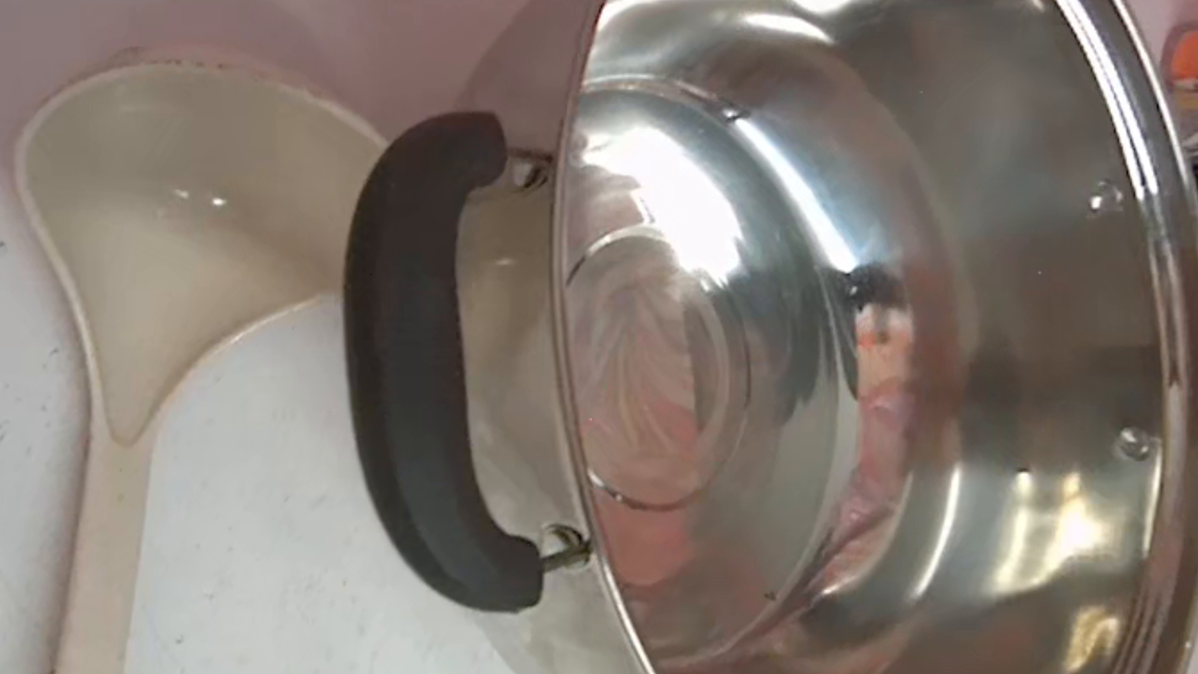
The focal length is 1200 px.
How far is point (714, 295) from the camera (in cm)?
41.3
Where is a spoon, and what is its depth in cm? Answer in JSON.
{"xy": [185, 161], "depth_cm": 30.6}
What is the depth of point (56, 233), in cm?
28.6
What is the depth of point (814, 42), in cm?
38.7
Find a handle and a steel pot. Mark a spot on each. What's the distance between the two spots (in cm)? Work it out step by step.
Handle: pixel (447, 154), depth ≈ 21.5 cm
Steel pot: pixel (780, 319), depth ≈ 42.8 cm
Gap in the image plane ≈ 10.3 cm
Depth gap = 42.8 - 21.5 = 21.3 cm
Distance = √(gap in the image plane² + depth gap²) = √(10.3² + 21.3²) = 23.7 cm
